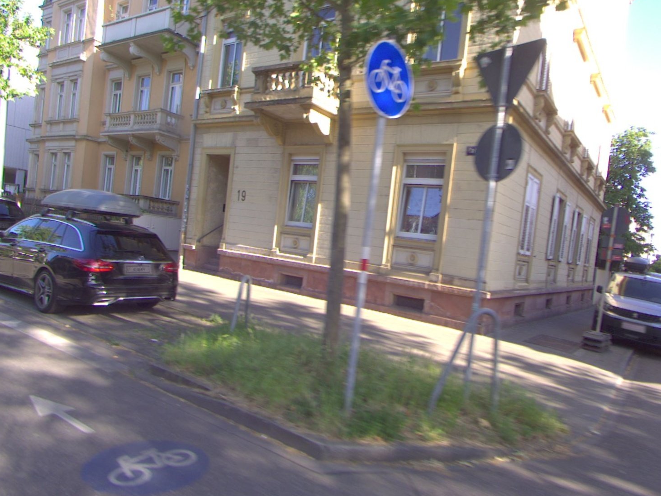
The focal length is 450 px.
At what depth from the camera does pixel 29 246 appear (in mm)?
7647

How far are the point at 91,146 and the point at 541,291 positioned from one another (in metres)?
24.3

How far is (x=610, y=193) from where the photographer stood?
23141mm

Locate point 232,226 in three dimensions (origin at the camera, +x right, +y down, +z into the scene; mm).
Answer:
(-2841, -589, 13548)

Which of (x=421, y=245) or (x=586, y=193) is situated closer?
(x=421, y=245)

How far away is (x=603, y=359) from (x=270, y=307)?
21.8 feet

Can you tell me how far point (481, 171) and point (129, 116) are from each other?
71.5 feet

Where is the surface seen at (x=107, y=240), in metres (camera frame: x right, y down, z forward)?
(-3.35, -0.11, 7.14)

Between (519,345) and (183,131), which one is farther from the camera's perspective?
(183,131)

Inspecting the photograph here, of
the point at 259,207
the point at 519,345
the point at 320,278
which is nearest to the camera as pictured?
the point at 519,345

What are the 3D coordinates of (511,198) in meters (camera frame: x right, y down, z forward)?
(3.98, -1.06, 9.54)

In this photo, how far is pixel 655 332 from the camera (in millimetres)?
9267

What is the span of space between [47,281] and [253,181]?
675 cm

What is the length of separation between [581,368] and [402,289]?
13.1 ft

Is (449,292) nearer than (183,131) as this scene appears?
Yes

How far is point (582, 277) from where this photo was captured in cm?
1815

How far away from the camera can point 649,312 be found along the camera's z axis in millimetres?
9431

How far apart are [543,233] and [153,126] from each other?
57.2 feet

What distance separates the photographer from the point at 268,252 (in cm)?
1257

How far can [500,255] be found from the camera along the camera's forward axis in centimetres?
939

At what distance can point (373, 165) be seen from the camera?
1067cm

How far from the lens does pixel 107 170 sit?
2612 centimetres

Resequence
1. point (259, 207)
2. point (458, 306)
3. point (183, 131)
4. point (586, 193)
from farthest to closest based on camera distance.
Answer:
point (183, 131), point (586, 193), point (259, 207), point (458, 306)
